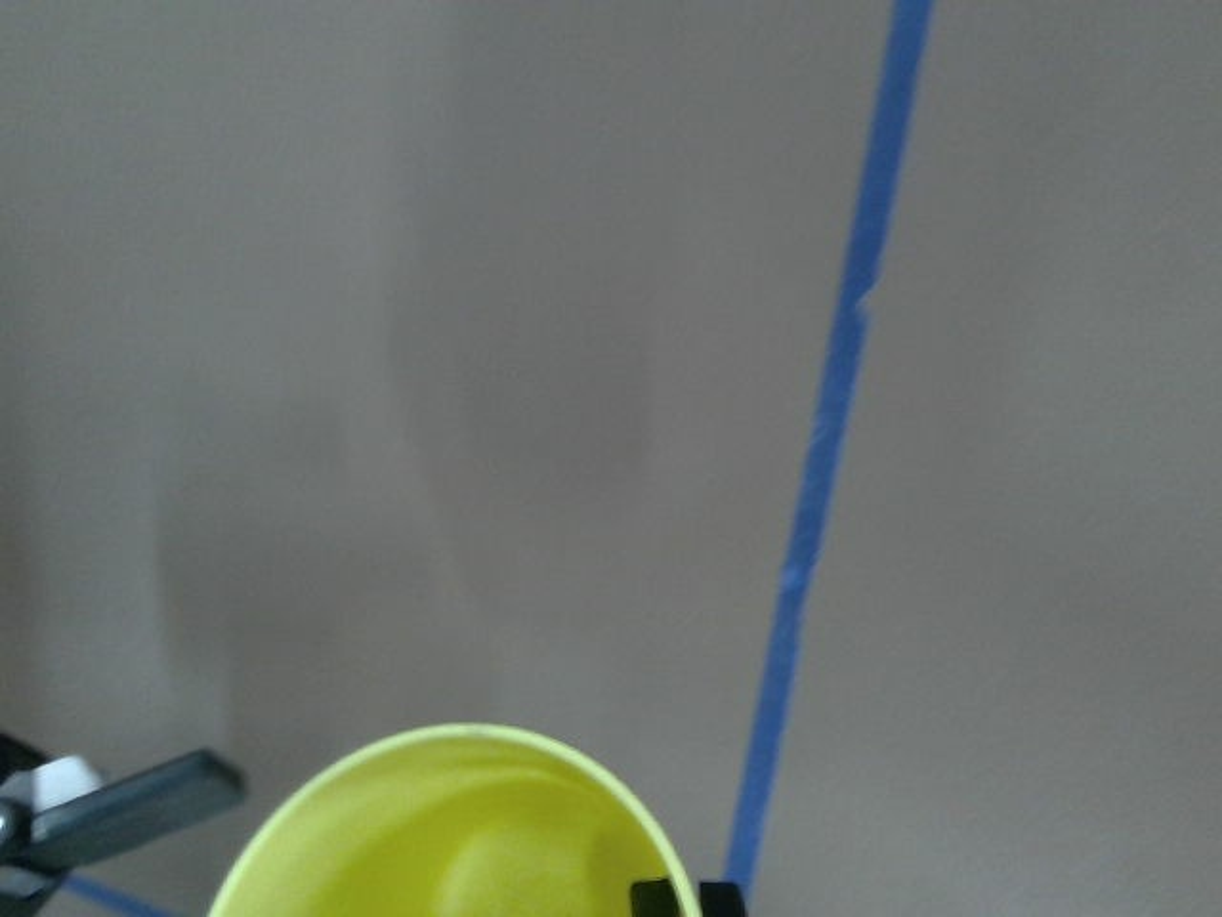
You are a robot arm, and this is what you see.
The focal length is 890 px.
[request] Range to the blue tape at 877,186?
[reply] 0.242 metres
